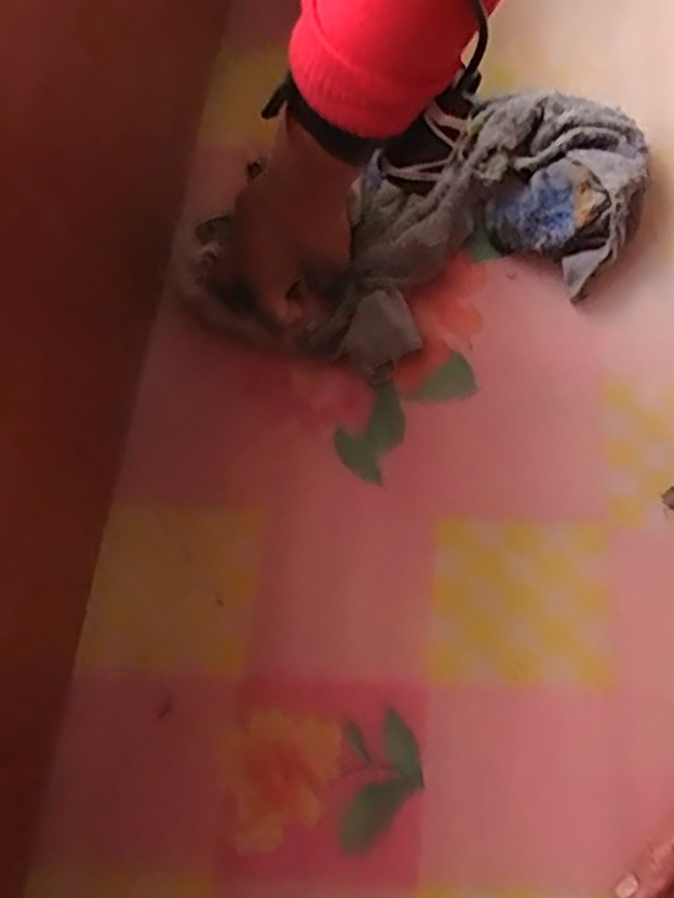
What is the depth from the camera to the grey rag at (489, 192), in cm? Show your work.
Edge pixels: (201, 316), (648, 149)
Real span parallel to the image plane ≈ 34.8 cm
Span in the image = √((648 − 201)² + (316 − 149)²) = 477 px
Focal length ≈ 830 px
Distance = focal length × real span / span in the image = 830 × 34.8 / 477 = 60.6 cm
